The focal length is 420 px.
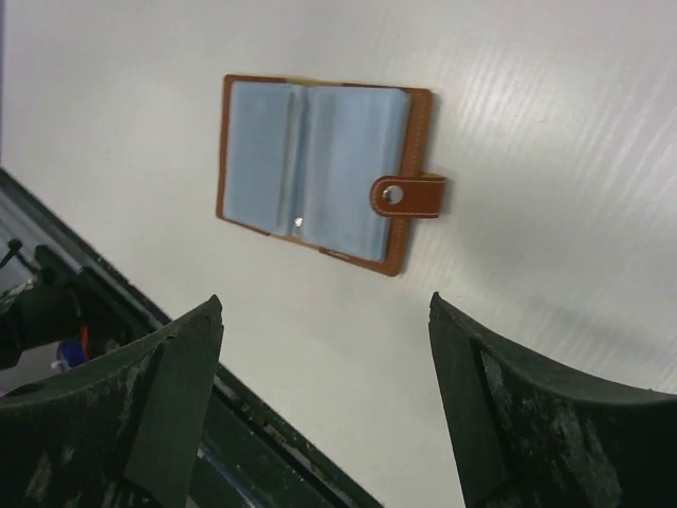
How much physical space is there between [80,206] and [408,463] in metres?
0.41

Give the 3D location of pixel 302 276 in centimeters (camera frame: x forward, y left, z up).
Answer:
(28.6, 2.7, -1.4)

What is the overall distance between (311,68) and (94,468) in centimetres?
24.3

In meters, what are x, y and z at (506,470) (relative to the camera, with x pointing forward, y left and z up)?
(0.081, -0.033, -0.042)

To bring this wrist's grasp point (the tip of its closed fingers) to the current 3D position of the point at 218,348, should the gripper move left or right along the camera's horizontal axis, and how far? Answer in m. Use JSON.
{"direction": "left", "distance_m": 0.037}

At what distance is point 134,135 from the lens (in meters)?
0.37

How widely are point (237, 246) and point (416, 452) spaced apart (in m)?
0.19

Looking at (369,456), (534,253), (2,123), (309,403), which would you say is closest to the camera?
(534,253)

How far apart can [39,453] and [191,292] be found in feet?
1.01

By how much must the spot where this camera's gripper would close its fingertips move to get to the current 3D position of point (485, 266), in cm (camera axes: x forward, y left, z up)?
(6.8, -8.1, 1.4)

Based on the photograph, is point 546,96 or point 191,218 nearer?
point 546,96

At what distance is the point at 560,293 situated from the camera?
0.20m

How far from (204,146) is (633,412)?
325 millimetres

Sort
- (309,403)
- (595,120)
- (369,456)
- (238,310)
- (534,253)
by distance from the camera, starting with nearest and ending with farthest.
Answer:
(595,120) → (534,253) → (369,456) → (309,403) → (238,310)

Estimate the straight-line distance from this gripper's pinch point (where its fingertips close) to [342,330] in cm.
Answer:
12.8

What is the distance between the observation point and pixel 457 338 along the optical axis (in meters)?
0.11

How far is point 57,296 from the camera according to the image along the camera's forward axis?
44.0 centimetres

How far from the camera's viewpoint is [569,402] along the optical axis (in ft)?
0.20

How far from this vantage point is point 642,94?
0.17 meters

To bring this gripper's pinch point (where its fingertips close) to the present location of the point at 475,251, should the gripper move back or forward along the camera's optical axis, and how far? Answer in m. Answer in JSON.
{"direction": "forward", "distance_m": 0.069}

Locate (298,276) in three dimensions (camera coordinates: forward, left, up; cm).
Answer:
(28.7, 2.9, -1.4)

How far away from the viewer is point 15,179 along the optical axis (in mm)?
523

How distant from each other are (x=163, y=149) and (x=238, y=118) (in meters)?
0.11

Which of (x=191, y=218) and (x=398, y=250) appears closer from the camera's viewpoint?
(x=398, y=250)

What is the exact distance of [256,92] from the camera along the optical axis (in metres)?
0.27

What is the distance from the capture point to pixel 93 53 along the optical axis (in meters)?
0.39
